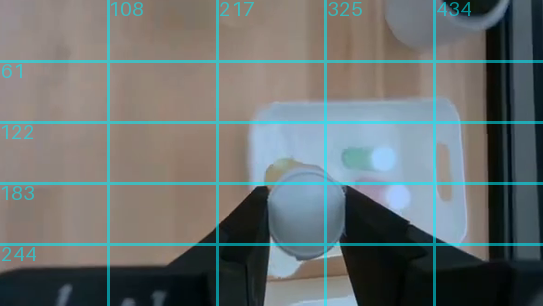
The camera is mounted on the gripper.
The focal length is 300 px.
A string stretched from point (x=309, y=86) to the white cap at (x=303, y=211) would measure 9.9 inches.
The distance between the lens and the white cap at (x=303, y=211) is 3.7 inches.
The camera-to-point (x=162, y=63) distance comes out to 11.4 inches.
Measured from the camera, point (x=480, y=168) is 14.7 inches away.
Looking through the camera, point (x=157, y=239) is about 11.3 inches away.
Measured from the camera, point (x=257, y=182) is 12.1 inches away.
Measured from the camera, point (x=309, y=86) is 12.8 inches away.
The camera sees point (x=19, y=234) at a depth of 10.3 inches.
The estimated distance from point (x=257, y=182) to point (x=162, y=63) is 5.9 inches.
